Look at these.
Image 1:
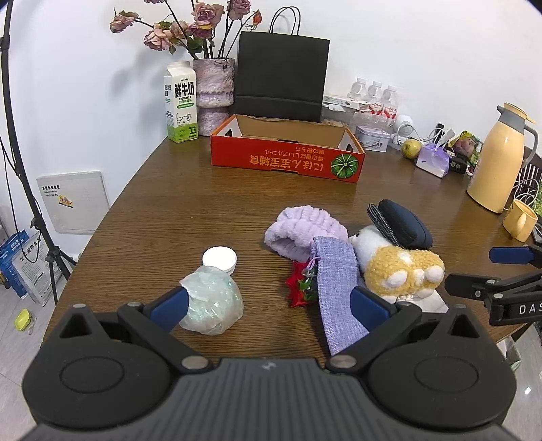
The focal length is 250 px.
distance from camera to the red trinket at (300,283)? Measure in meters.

0.242

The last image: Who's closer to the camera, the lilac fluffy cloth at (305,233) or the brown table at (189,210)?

lilac fluffy cloth

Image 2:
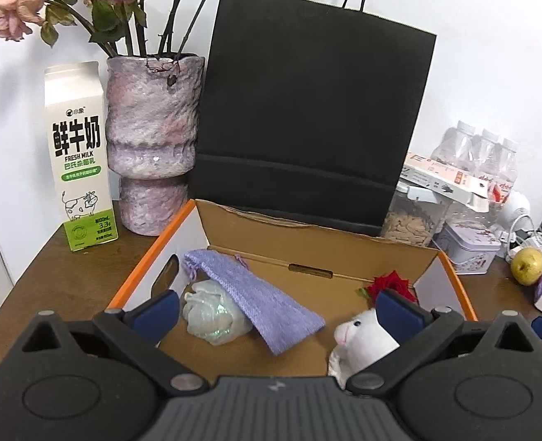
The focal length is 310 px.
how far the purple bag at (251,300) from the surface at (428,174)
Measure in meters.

0.285

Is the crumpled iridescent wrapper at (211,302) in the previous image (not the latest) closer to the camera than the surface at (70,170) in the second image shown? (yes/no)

yes

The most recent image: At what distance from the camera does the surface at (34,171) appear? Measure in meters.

0.461

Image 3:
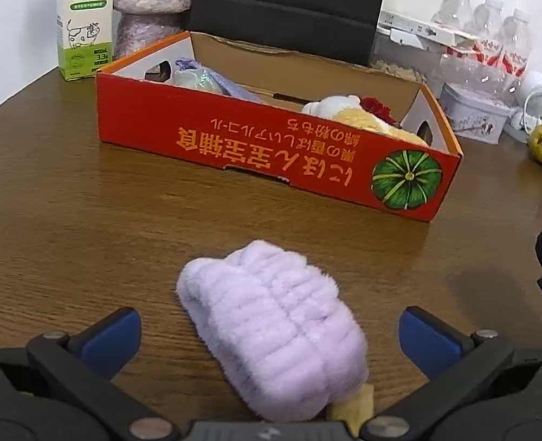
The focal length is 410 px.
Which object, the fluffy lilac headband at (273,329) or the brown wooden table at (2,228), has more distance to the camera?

brown wooden table

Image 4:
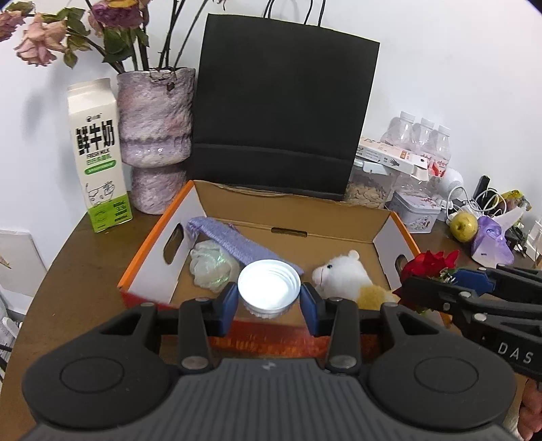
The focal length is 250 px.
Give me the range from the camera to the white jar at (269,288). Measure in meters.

0.152

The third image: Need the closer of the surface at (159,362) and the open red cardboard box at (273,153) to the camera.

surface at (159,362)

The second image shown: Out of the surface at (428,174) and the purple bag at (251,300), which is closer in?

purple bag at (251,300)

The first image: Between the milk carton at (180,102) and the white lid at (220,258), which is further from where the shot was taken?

milk carton

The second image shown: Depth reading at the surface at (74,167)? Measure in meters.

0.302

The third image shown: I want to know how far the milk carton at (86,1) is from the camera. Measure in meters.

0.436

